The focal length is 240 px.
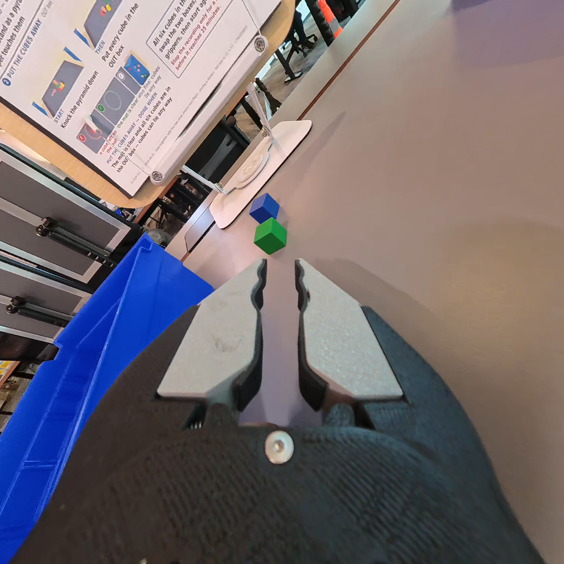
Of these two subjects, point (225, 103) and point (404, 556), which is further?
point (225, 103)

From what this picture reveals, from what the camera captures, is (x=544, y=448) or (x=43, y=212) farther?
(x=43, y=212)

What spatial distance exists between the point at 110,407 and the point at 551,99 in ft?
0.879

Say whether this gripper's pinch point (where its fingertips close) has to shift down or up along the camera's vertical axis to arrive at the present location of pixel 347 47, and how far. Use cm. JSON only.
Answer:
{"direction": "up", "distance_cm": 42.1}

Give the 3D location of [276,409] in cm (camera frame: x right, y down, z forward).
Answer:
(-0.4, 9.0, 16.6)

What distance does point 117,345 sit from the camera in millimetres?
151

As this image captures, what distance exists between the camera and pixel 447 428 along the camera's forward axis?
0.057 meters

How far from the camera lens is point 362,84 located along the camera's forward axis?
32.6 cm

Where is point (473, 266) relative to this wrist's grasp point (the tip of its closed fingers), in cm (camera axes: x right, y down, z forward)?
(10.5, 0.6, -2.3)

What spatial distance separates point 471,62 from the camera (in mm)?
206

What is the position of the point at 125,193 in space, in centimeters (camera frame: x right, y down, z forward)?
(-20.5, -11.7, 31.0)

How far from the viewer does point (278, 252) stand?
0.856 ft

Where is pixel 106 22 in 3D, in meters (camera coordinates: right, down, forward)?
(-0.179, -0.265, 0.242)

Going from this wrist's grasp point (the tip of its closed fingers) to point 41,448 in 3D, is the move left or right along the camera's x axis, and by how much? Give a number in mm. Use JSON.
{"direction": "left", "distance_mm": 244}

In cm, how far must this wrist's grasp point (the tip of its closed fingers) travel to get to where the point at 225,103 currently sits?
25.2

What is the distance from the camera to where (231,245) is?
0.351 meters

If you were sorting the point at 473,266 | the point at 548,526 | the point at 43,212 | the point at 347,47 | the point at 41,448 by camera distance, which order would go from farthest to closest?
1. the point at 43,212
2. the point at 347,47
3. the point at 41,448
4. the point at 473,266
5. the point at 548,526

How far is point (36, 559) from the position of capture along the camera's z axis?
3.9cm

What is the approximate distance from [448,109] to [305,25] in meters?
6.618

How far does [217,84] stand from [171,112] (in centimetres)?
6.4

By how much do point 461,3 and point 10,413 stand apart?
23.342 feet

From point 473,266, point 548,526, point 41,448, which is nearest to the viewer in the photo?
point 548,526

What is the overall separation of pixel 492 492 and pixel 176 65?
393mm

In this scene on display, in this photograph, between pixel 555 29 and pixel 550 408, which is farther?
pixel 555 29

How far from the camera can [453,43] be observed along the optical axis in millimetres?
237

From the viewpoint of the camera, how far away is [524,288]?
11.1 centimetres

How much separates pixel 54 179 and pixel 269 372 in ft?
2.521
